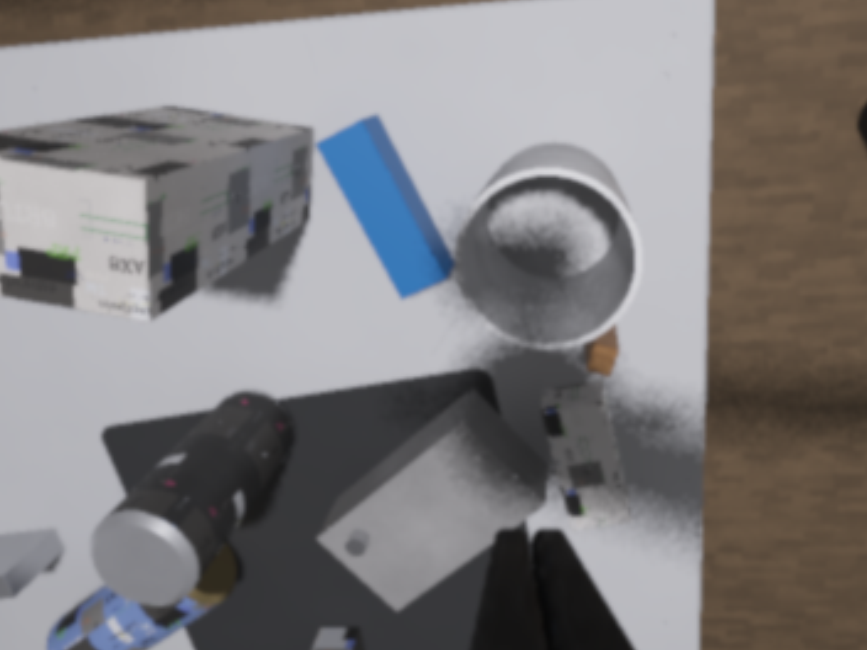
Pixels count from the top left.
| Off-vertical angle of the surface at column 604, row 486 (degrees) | 90 |
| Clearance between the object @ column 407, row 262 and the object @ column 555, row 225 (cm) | 2.3 |
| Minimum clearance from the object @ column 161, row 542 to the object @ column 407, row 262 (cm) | 11.8 |
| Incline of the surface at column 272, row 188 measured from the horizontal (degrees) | 90 |
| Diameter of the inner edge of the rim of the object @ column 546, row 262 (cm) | 7.3 |
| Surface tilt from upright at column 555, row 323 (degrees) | 0 |
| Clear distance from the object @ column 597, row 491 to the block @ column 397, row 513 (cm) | 0.8 |
